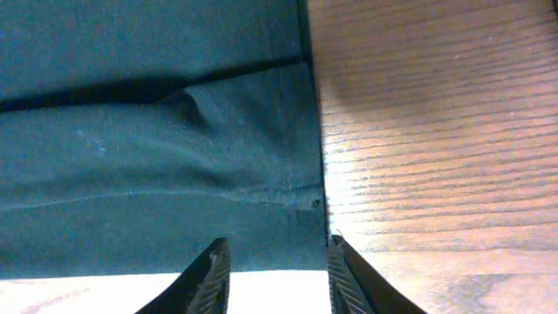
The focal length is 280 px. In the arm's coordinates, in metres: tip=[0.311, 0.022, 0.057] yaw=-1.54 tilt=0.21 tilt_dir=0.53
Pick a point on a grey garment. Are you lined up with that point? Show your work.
Grey garment: pixel (136, 180)
Where the gripper would land: (289, 189)
Gap right in the image ≈ -0.093 m
Gap up in the image ≈ 0.001 m
Image right, in the arm's axes = (cos(yaw), sin(yaw)) = (cos(-1.54), sin(-1.54)) = (0.031, -1.000)
Image up, in the arm's axes = (-sin(yaw), cos(yaw)) = (1.000, 0.031)
Move = gap right · image right + gap up · image up = -0.093 · (0.031, -1.000) + 0.001 · (1.000, 0.031) = (-0.002, 0.093) m
Target = tip + move = (0.311, 0.022) + (-0.002, 0.093) = (0.309, 0.115) m
Length of the move = √((-0.002)² + 0.093²) = 0.093 m
Lined up (within 0.02 m)? 0.093 ≥ 0.02, so no
